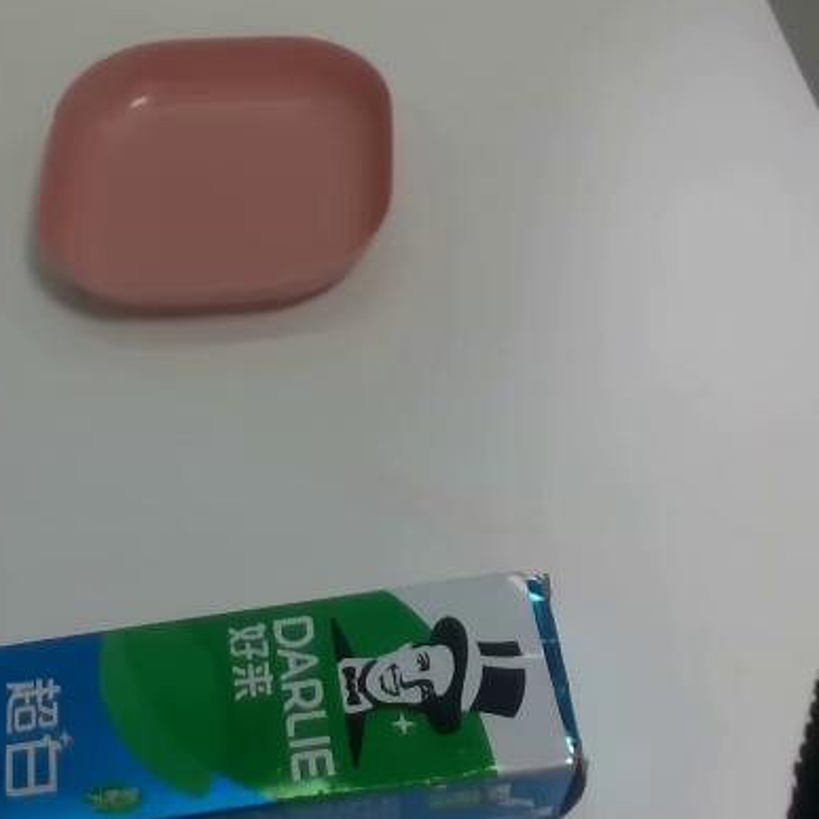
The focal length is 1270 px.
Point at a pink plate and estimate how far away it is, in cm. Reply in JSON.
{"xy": [216, 176], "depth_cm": 51.9}
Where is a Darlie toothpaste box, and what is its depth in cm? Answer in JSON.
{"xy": [161, 752], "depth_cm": 34.0}
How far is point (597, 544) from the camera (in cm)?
40.9
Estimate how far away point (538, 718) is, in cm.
33.7
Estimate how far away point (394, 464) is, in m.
0.434
